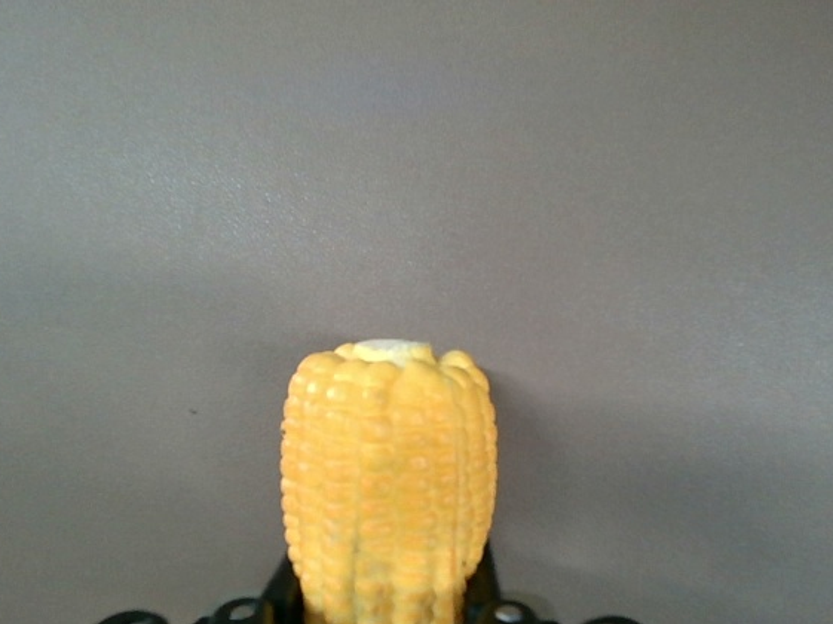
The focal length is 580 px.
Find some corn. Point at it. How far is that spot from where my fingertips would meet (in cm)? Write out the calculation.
Where the fingertips would meet: pixel (395, 568), depth: about 16.4 cm
Corn: pixel (388, 444), depth: about 12.2 cm
Ahead = object depth - fingertip depth = 12.2 - 16.4 = -4.2 cm
Right of the fingertips: about 0.1 cm
Down from the fingertips: about -4.2 cm
Total distance = sqrt(ahead^2 + right^2 + down^2) = sqrt((-4.2)^2 + 0.1^2 + (-4.2)^2) = 5.9 cm
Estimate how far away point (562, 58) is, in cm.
16.1
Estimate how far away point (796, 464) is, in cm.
16.5
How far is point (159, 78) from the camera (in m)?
0.167
